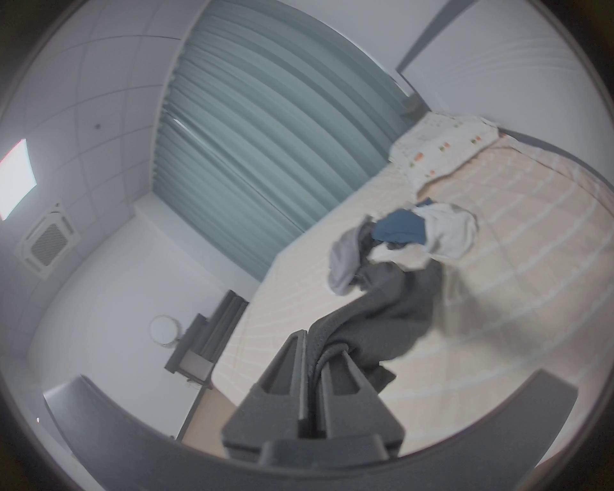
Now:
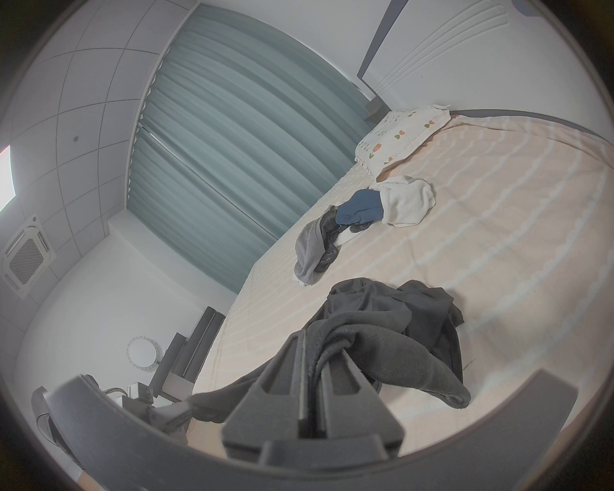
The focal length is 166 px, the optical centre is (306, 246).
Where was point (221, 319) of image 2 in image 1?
[241, 303]
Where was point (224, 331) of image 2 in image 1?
[248, 320]
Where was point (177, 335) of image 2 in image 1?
[199, 315]
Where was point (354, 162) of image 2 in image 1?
[388, 161]
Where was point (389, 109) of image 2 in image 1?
[429, 109]
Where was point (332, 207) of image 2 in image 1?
[368, 218]
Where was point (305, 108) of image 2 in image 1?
[338, 99]
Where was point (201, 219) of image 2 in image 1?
[227, 205]
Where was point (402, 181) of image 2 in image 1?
[447, 210]
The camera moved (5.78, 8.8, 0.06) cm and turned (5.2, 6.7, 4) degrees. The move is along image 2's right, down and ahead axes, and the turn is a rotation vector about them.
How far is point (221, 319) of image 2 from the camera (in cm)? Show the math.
Same point in image 1: (241, 303)
Lens distortion: too large to triangulate
Depth by eye ≈ 246.8 cm
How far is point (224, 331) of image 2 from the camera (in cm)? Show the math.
Same point in image 1: (248, 320)
Lens distortion: too large to triangulate
Depth by eye ≈ 106.4 cm
